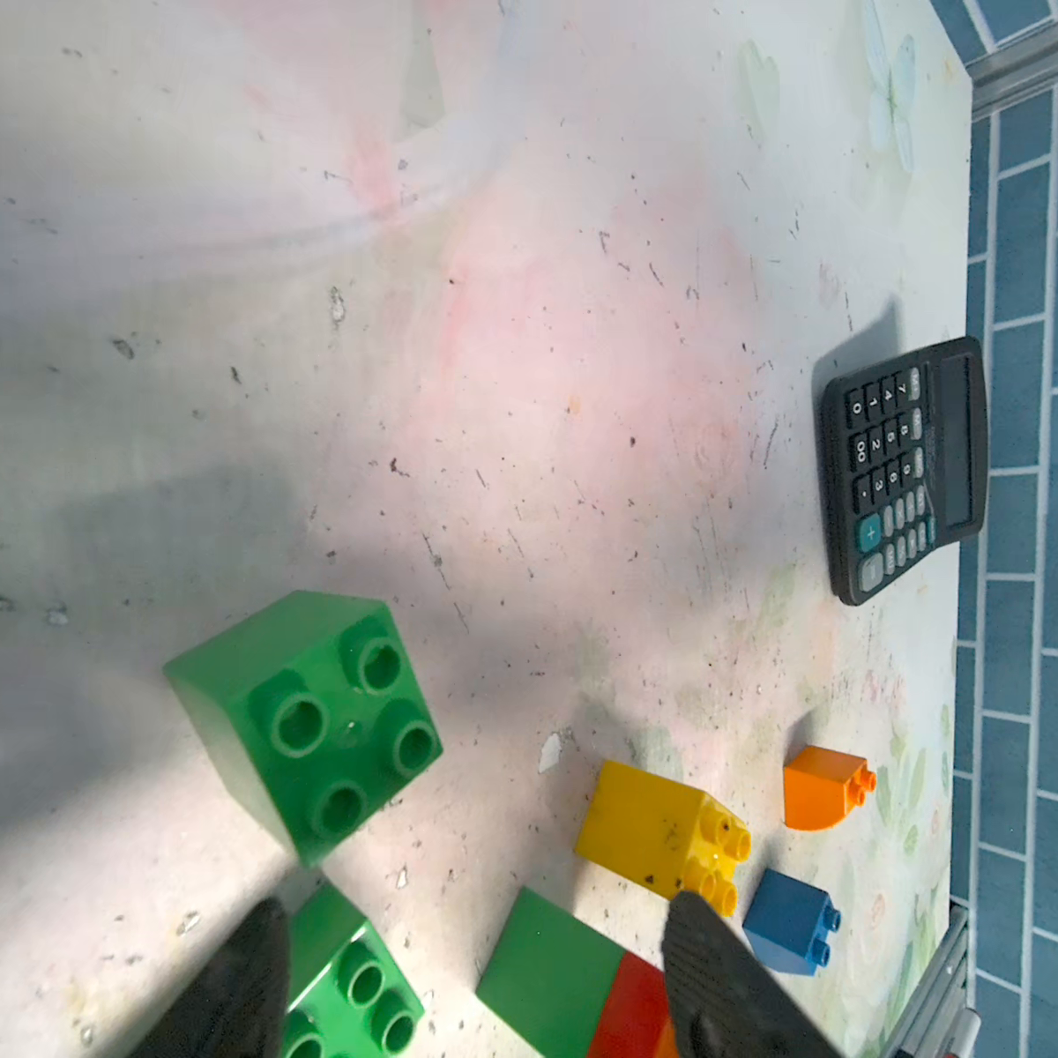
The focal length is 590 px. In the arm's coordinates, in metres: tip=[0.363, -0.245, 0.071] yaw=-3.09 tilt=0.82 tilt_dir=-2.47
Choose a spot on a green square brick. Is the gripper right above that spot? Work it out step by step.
Green square brick: pixel (309, 724)
Going straight down, the gripper lands at: (315, 793)
Offset right in the picture ≈ -0.020 m
Offset up in the picture ≈ 0.027 m
Picture right, in the arm's axes = (cos(yaw), sin(yaw)) = (cos(-3.09), sin(-3.09)) = (-0.999, -0.052)
Picture up, in the arm's axes = (-sin(yaw), cos(yaw)) = (0.052, -0.999)
Move = offset right × picture right + offset up × picture up = -0.020 × (-0.999, -0.052) + 0.027 × (0.052, -0.999) = (0.021, -0.026) m
New position = tip + move = (0.363, -0.245) + (0.021, -0.026) = (0.384, -0.271) m
Length of the move = √(0.021² + (-0.026)²) = 0.033 m
Lined up (within 0.02 m)? 0.033 ≥ 0.02, so no
